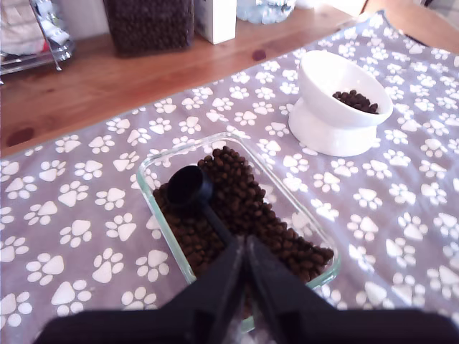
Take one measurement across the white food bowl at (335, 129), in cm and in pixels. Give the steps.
True size ~ 14.3 cm
Edge pixels: (314, 149), (357, 65)
Size in pixels = sqrt((357 - 314)**2 + (149 - 65)**2) = 94 px
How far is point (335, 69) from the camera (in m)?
0.490
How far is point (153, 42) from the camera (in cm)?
62.7
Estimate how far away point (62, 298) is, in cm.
29.4
